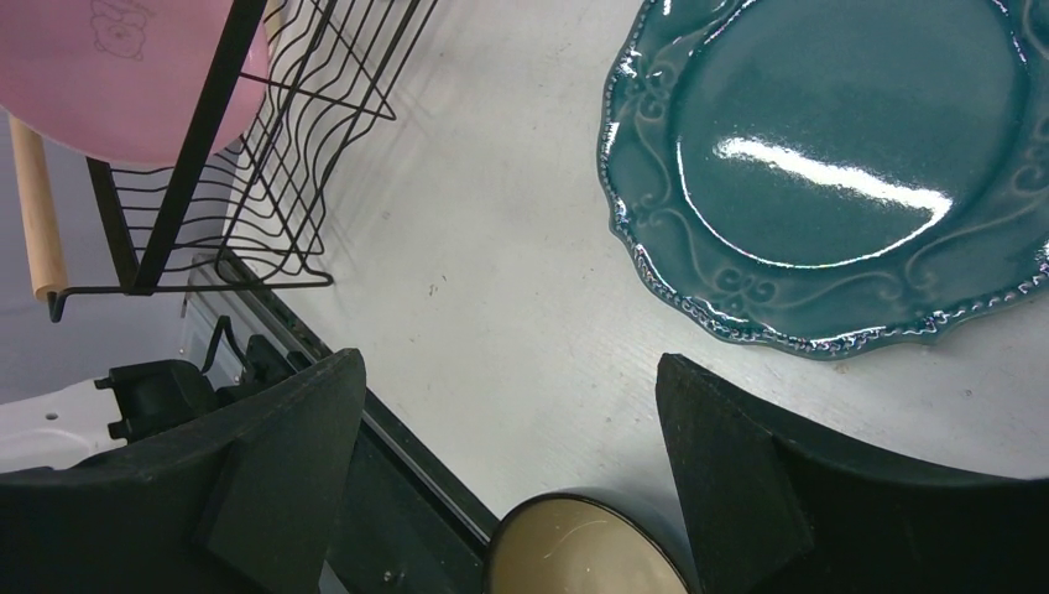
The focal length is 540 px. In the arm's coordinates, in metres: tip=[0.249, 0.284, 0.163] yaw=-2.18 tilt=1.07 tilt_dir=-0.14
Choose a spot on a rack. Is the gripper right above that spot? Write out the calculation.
Rack: at (179, 210)
Going straight down, the gripper lands at: (711, 339)
Gap right in the image: about -0.272 m
Gap up in the image: about 0.075 m
Image right, in the arm's axes = (cos(yaw), sin(yaw)) = (cos(-2.18), sin(-2.18)) = (-0.572, -0.820)
Image up, in the arm's axes = (-sin(yaw), cos(yaw)) = (0.820, -0.572)
Move = gap right * image right + gap up * image up = -0.272 * (-0.572, -0.820) + 0.075 * (0.820, -0.572) = (0.217, 0.180) m
Goal = tip + move = (0.249, 0.284) + (0.217, 0.180) = (0.466, 0.464) m
Distance to move = sqrt(0.217^2 + 0.180^2) = 0.282 m
Lined up (within 0.02 m)? 0.282 >= 0.02, so no
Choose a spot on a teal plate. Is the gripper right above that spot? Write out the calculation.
Teal plate: at (824, 142)
Going straight down, the gripper lands at: (711, 339)
Gap right in the image: about 0.053 m
Gap up in the image: about 0.088 m
Image right, in the arm's axes = (cos(yaw), sin(yaw)) = (cos(-2.18), sin(-2.18)) = (-0.572, -0.820)
Image up, in the arm's axes = (-sin(yaw), cos(yaw)) = (0.820, -0.572)
Move = gap right * image right + gap up * image up = 0.053 * (-0.572, -0.820) + 0.088 * (0.820, -0.572) = (0.042, -0.094) m
Goal = tip + move = (0.249, 0.284) + (0.042, -0.094) = (0.291, 0.190) m
Distance to move = sqrt(0.042^2 + (-0.094)^2) = 0.103 m
Lined up (within 0.02 m)? 0.103 >= 0.02, so no
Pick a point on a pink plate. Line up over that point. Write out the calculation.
Pink plate: at (103, 58)
Going straight down, the gripper lands at: (711, 339)
Gap right in the image: about -0.365 m
Gap up in the image: about 0.191 m
Image right, in the arm's axes = (cos(yaw), sin(yaw)) = (cos(-2.18), sin(-2.18)) = (-0.572, -0.820)
Image up, in the arm's axes = (-sin(yaw), cos(yaw)) = (0.820, -0.572)
Move = gap right * image right + gap up * image up = -0.365 * (-0.572, -0.820) + 0.191 * (0.820, -0.572) = (0.365, 0.190) m
Goal = tip + move = (0.249, 0.284) + (0.365, 0.190) = (0.614, 0.474) m
Distance to move = sqrt(0.365^2 + 0.190^2) = 0.411 m
Lined up before the move (within 0.02 m)? 0.411 >= 0.02, so no
